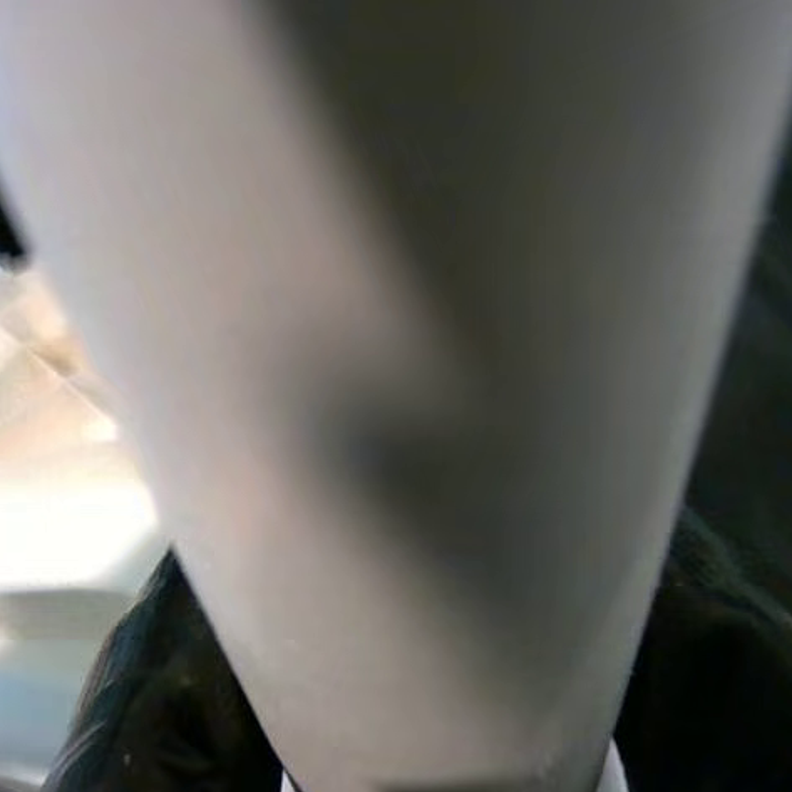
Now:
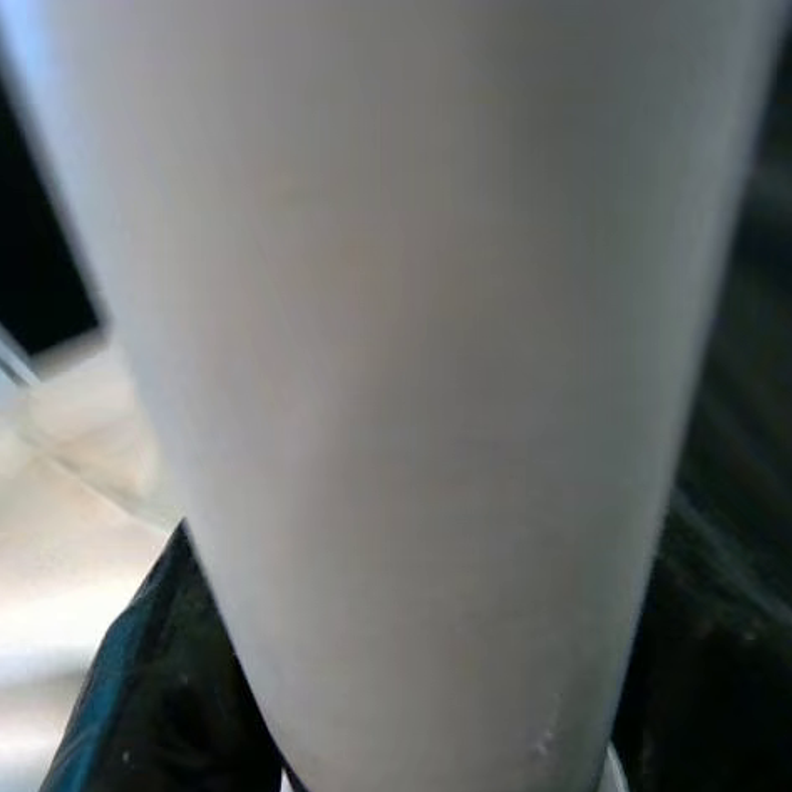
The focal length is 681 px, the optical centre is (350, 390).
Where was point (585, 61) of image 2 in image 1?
out of view
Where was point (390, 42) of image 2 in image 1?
out of view
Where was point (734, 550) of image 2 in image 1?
on the gripper
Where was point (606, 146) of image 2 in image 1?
out of view
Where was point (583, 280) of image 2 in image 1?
out of view
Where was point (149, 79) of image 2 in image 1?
out of view
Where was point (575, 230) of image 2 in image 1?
out of view
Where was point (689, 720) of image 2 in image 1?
on the gripper
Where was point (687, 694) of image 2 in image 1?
on the gripper
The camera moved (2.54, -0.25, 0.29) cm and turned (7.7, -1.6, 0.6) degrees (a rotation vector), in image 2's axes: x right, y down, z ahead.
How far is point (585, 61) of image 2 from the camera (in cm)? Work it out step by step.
In image 1: out of view, so can't triangulate
Estimated depth: about 4.1 cm
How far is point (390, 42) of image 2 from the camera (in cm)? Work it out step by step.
In image 1: out of view, so can't triangulate
Estimated depth: about 4.0 cm
